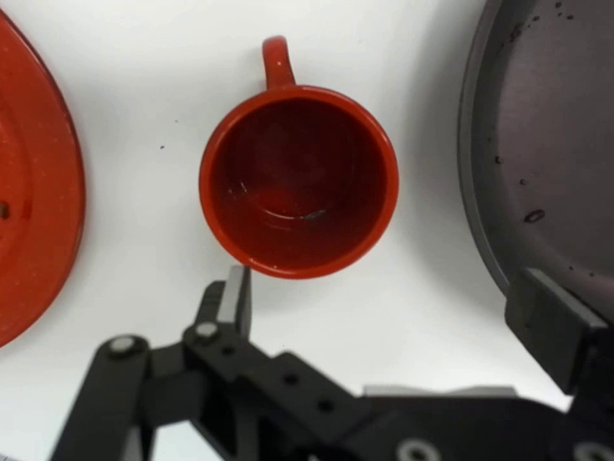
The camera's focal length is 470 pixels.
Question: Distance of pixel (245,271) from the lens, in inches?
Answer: 5.9 in

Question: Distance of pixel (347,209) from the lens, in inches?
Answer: 10.9 in

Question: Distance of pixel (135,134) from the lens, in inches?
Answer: 11.5 in

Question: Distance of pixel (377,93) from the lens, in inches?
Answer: 11.3 in

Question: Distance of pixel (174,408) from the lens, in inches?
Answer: 4.3 in

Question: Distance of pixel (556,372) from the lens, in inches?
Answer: 5.4 in

